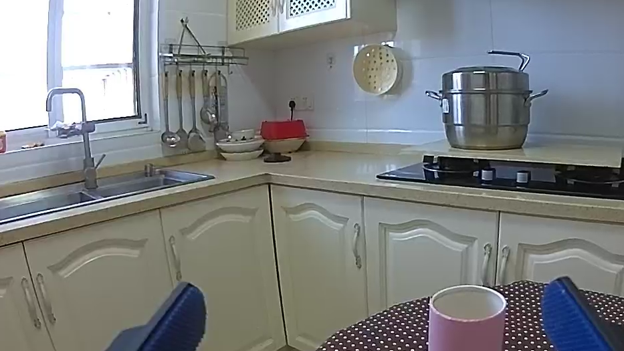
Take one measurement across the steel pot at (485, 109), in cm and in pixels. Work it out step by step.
Real span ≈ 29.4 cm
Edge pixels: (444, 129), (530, 88)
Apparent span = √((530 − 444)² + (129 − 88)²) = 95 px
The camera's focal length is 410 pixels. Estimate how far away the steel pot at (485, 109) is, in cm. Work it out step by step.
Depth = focal length × real span ÷ apparent span = 410 × 29.4 ÷ 95 = 126.9 cm
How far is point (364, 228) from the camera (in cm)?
121.4
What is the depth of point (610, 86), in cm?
125.2
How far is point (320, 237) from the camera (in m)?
1.32
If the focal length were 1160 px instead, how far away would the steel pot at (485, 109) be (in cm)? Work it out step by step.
Depth = focal length × real span ÷ apparent span = 1160 × 29.4 ÷ 95 = 359.0 cm
